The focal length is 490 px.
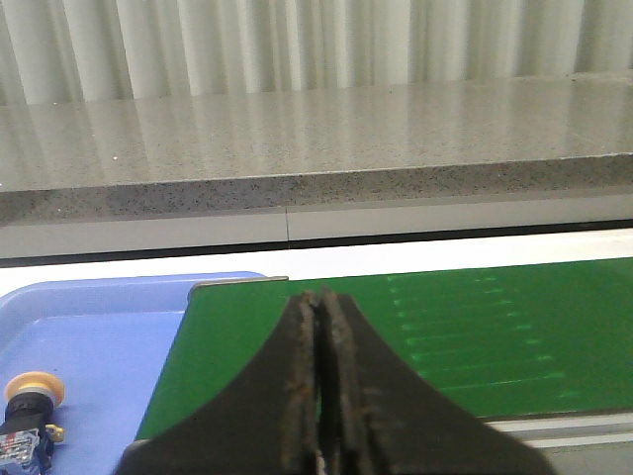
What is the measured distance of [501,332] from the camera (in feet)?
1.01

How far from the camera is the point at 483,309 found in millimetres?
330

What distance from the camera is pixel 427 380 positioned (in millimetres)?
273

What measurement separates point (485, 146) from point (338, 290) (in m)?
0.32

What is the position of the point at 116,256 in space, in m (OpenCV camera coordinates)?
(-0.233, 0.045, 0.569)

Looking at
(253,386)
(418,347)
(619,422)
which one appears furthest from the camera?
(418,347)

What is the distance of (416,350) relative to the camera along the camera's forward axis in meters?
0.30

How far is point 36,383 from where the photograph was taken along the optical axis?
0.34 metres

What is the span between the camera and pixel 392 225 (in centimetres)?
56.8

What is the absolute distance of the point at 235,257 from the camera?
554 mm

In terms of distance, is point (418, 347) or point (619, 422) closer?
point (619, 422)

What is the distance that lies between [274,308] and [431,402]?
28.3 cm

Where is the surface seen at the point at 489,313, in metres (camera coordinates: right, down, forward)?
(0.115, 0.064, 0.327)

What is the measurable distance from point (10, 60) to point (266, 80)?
0.50 metres

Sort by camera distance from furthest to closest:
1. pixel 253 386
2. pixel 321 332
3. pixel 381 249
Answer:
1. pixel 381 249
2. pixel 321 332
3. pixel 253 386

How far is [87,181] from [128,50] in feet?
1.75

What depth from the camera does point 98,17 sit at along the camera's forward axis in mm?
960

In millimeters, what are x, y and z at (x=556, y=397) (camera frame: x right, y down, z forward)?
(124, 93, 256)

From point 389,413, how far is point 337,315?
3.5 cm

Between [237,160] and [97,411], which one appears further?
[237,160]

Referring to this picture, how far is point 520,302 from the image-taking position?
336 mm

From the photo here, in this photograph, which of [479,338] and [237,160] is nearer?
[479,338]

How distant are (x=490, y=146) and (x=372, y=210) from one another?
6.42 inches
